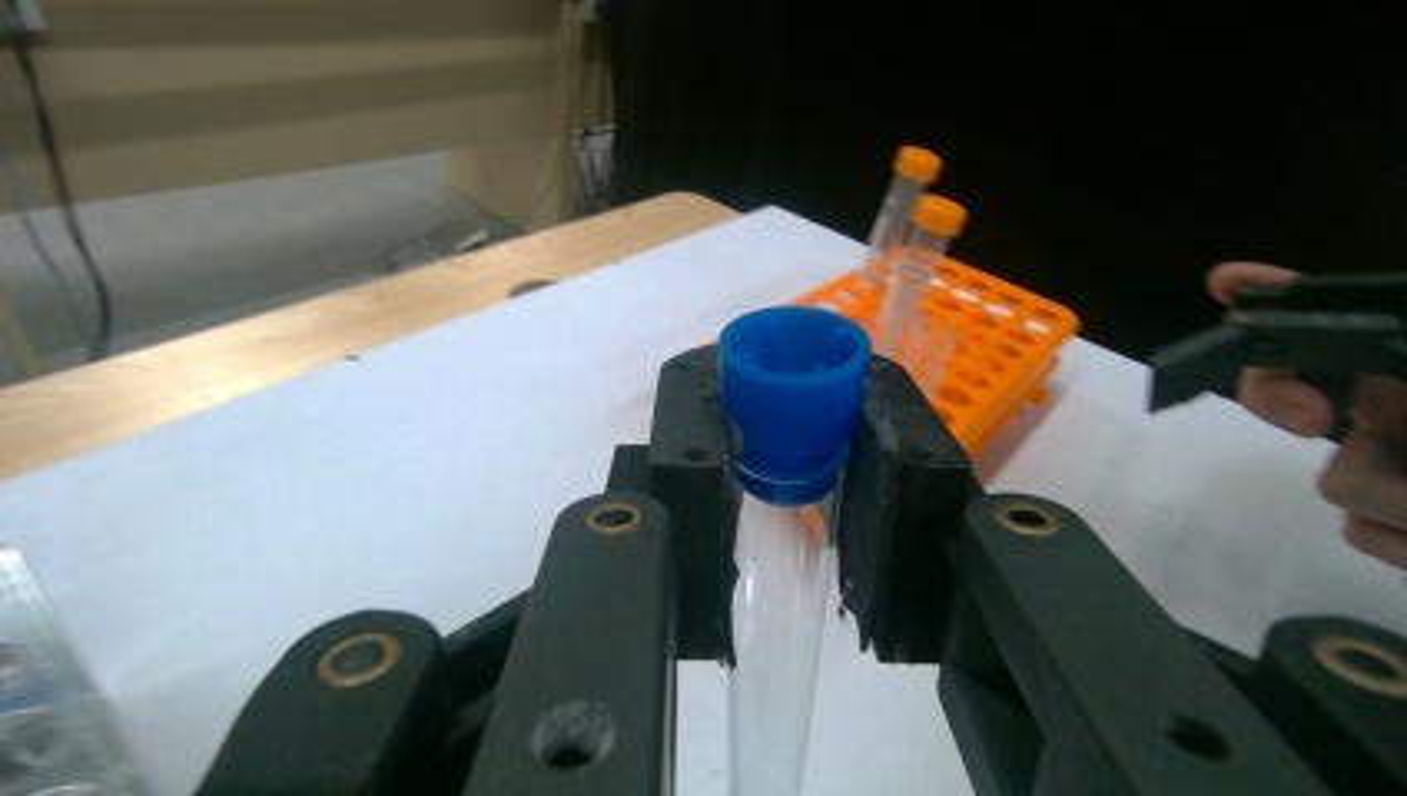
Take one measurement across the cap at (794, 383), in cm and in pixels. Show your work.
Physical span ~ 2.7 cm
Edges: (794, 306), (794, 505)
Span in the image = 505 - 306 = 199 px
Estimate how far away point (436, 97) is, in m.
1.580
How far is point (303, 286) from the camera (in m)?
1.691
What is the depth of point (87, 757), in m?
0.147
